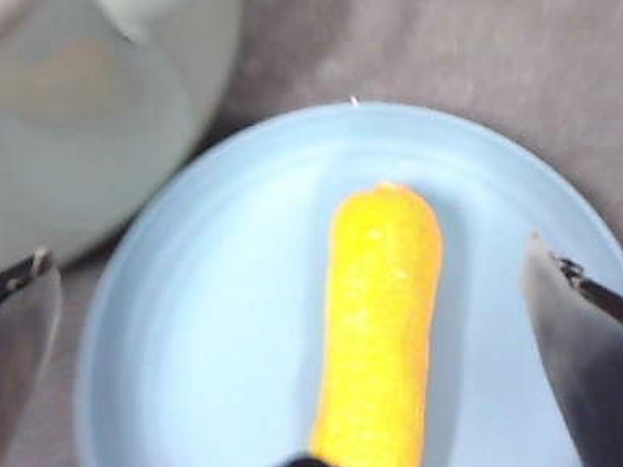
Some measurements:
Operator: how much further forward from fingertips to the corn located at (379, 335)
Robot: 3.3 inches
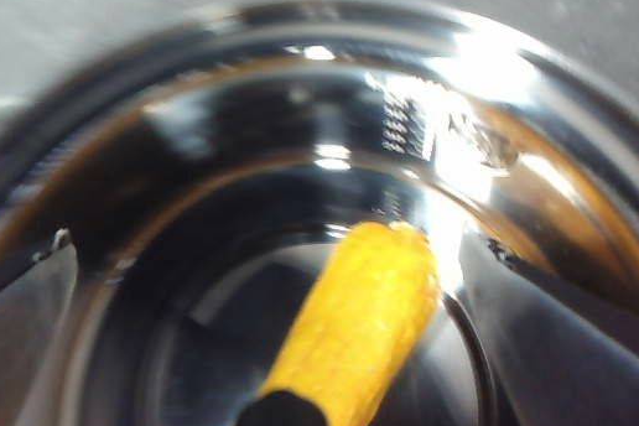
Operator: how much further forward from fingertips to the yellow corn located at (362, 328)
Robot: 1.3 inches
